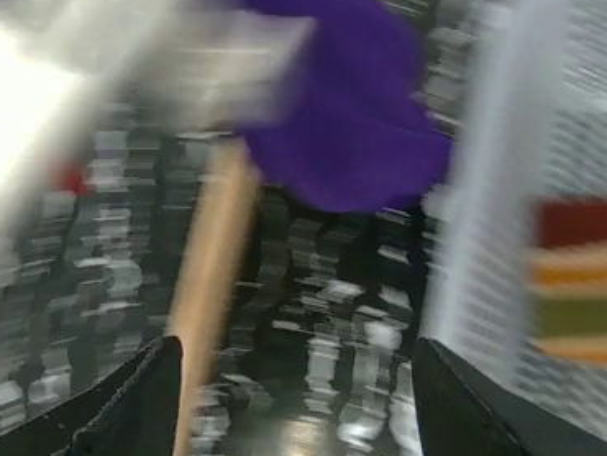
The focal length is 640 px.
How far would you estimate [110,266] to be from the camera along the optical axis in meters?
0.579

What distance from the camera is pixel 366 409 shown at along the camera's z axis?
0.472 metres

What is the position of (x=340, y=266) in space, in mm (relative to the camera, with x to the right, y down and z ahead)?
(29, 31, 507)

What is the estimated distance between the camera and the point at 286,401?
493 millimetres

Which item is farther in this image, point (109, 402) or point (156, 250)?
point (156, 250)

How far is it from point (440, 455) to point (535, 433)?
3.6 centimetres

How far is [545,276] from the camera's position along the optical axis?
428 millimetres

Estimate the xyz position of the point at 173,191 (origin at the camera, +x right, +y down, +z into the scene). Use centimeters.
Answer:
(-11.6, -3.2, 57.6)

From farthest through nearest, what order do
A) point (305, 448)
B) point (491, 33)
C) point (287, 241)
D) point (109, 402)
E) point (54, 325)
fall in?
1. point (54, 325)
2. point (287, 241)
3. point (305, 448)
4. point (491, 33)
5. point (109, 402)

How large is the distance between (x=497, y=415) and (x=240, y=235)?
454 mm

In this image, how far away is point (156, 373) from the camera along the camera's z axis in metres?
0.122

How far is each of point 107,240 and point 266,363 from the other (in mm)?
196

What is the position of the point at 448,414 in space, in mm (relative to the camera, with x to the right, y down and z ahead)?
(26, 33, 113)

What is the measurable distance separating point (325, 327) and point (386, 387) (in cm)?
6.6

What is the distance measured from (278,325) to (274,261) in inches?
2.07

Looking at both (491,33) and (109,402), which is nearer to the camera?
(109,402)

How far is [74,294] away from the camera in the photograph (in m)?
0.585

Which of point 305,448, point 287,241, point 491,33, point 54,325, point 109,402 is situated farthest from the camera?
point 54,325

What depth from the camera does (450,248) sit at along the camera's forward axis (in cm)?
37.6

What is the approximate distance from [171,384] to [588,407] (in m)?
0.366

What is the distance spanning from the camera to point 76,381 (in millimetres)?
562

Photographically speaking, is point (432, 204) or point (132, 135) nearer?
point (432, 204)

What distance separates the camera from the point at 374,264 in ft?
1.633
